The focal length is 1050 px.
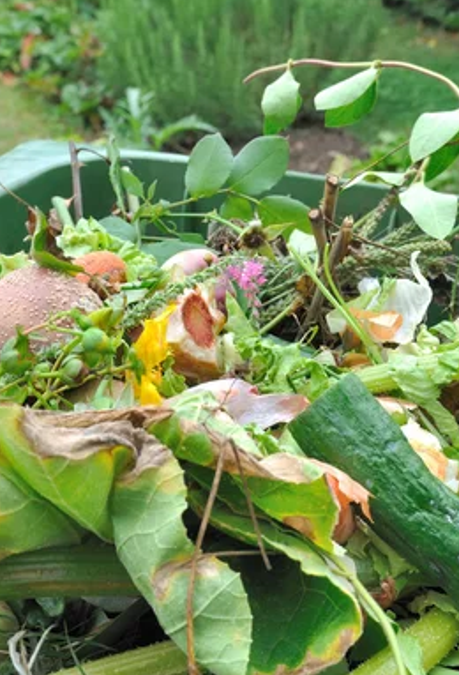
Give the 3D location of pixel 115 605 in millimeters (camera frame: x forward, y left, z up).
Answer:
(1254, 137, -322)

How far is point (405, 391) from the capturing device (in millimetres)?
1384

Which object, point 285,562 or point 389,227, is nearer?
point 285,562

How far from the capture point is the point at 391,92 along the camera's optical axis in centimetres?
562

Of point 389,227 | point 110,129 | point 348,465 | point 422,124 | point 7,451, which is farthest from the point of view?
point 110,129

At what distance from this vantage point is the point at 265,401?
1.25m

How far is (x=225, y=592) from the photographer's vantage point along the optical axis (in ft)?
3.30

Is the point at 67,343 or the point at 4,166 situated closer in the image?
the point at 67,343

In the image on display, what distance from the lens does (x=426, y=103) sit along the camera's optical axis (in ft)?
17.8

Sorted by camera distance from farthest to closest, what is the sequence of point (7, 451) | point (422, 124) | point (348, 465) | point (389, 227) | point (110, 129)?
point (110, 129) > point (389, 227) > point (422, 124) > point (348, 465) > point (7, 451)

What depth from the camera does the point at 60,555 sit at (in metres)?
1.13

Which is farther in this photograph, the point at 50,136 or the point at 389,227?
the point at 50,136

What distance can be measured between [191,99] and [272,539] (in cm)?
392

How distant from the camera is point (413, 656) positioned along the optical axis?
3.74ft

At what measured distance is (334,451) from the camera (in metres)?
1.22

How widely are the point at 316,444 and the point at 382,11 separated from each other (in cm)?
495

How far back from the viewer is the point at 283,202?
174cm

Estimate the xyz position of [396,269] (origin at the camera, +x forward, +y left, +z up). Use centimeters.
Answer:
(164, -26, 11)

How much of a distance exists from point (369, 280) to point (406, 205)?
0.17 m

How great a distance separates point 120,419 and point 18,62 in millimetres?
5457

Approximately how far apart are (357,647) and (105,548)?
1.03ft

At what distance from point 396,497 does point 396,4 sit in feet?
20.6

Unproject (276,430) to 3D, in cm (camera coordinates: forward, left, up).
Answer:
(128, -6, -11)
